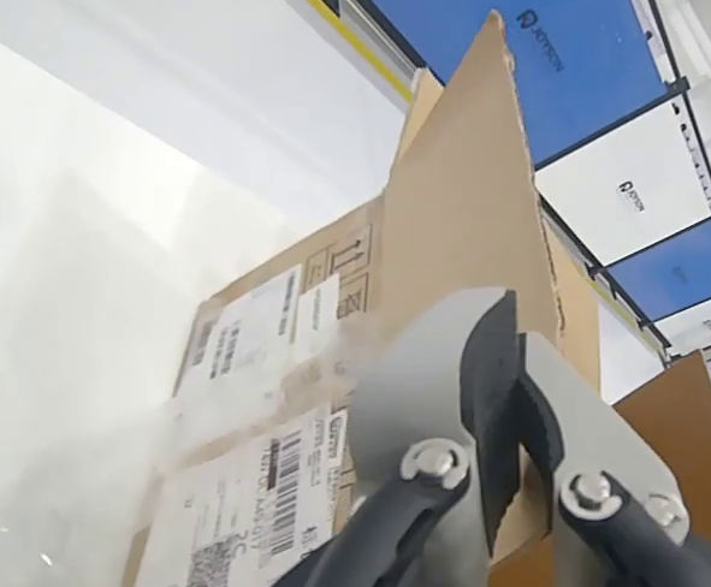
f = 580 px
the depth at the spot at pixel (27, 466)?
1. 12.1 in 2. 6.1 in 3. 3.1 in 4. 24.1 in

1

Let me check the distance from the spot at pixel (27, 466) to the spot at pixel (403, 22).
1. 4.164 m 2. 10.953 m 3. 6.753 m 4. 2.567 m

4

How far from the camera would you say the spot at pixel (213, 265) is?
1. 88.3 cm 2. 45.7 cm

2

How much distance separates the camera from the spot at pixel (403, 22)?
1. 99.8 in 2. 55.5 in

1

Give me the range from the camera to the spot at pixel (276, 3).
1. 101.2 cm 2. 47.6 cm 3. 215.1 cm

3

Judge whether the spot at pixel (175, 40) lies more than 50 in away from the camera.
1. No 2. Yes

2

